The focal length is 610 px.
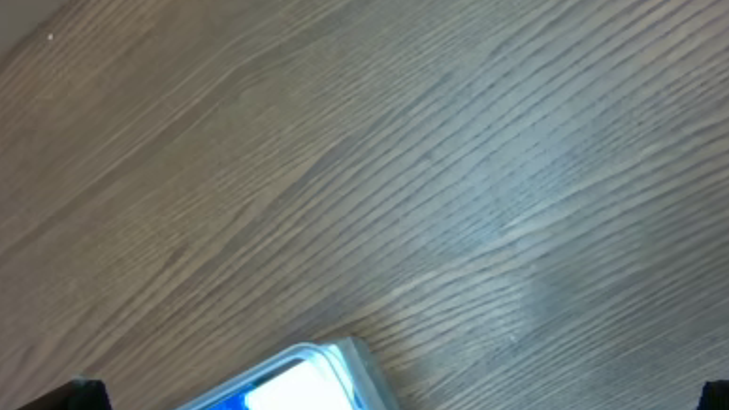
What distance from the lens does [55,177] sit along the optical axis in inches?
22.46

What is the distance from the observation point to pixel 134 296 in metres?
0.541

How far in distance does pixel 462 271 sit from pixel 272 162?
0.176 m

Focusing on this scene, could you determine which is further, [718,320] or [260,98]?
[260,98]

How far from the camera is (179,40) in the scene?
20.80 inches

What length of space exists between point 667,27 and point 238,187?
1.130ft

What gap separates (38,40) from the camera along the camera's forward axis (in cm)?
57.8

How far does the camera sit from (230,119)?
0.511 metres

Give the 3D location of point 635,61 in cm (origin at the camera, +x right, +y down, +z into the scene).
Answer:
(18.7, -9.9, 40.8)

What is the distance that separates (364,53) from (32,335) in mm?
401

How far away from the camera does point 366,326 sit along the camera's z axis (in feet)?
1.547

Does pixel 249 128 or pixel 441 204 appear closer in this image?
pixel 441 204

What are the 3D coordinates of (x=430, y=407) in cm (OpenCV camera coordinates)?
(5.0, 15.0, 45.5)

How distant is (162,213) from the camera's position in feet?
1.747

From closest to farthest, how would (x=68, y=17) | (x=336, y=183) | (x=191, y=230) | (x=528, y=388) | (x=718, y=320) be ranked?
1. (x=718, y=320)
2. (x=528, y=388)
3. (x=336, y=183)
4. (x=191, y=230)
5. (x=68, y=17)

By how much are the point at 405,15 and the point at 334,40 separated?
6.0 centimetres

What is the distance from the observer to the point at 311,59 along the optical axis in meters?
0.488

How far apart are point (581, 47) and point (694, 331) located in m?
0.208

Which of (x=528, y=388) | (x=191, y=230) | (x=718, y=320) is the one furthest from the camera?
(x=191, y=230)

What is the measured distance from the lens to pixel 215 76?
0.516m

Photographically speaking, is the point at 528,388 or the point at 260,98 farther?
the point at 260,98

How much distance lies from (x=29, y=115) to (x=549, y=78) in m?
0.470

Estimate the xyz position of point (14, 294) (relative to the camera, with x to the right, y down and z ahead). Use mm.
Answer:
(-326, 83, 585)
